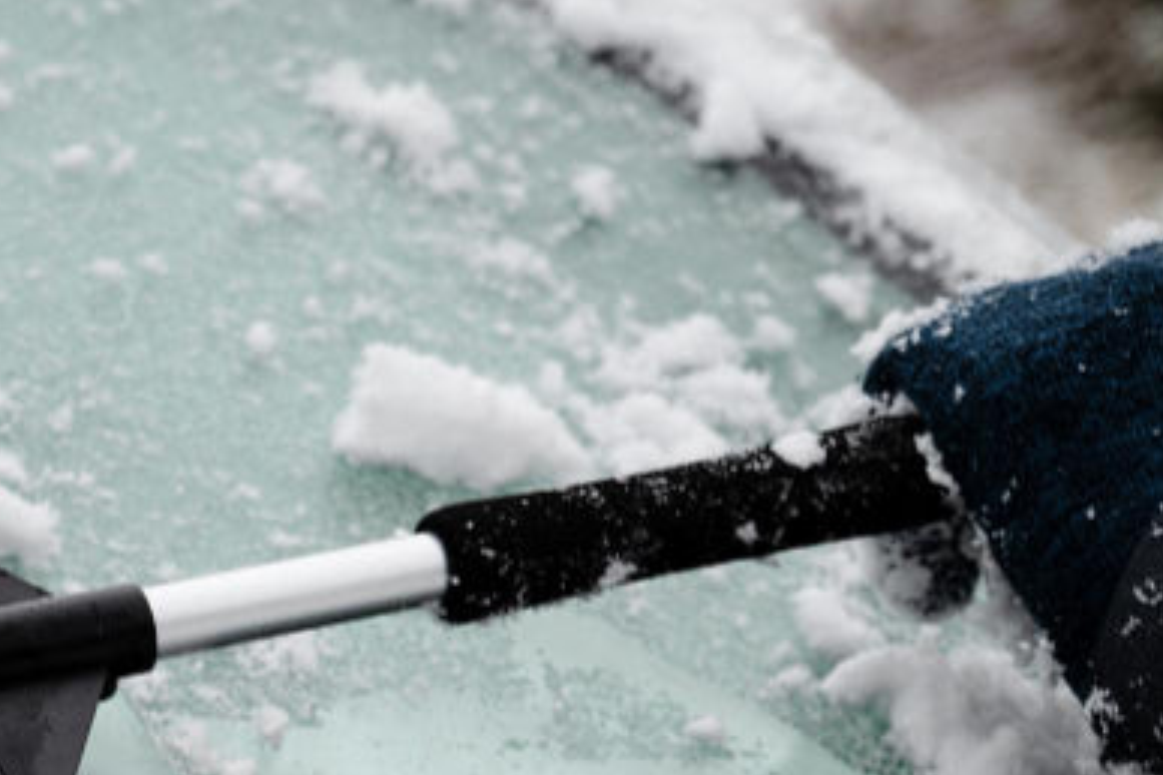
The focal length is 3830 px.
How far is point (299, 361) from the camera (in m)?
0.995
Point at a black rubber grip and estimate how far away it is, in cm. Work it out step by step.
Position in the image: (686, 521)
Endpoints: (446, 563), (927, 473)
Apparent size = sqrt((927 - 446)^2 + (563 - 473)^2) = 489 px
Actual size: about 11.5 cm
Distance from the camera = focal length * actual size / apparent size = 3830 * 11.5 / 489 = 90.1 cm
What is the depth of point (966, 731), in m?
0.922
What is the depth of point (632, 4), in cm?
113.3
